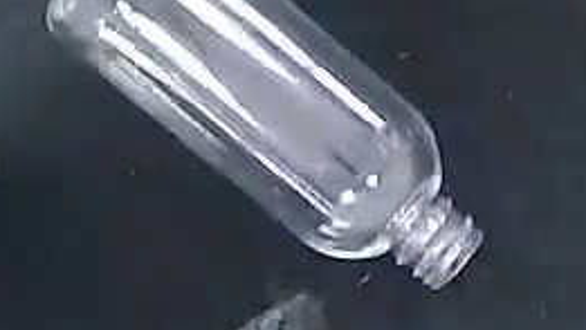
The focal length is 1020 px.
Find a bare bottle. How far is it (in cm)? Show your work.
Pixel: (254, 99)
Opposite edges: (218, 170), (332, 37)
Size in pixels = √((332 − 218)² + (170 − 37)²) = 175 px
Actual size ≈ 4.4 cm
Distance = focal length × actual size / size in pixels = 1020 × 4.4 / 175 = 25.6 cm
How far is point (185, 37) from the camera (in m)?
0.242
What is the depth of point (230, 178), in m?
0.257
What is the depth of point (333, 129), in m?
0.247
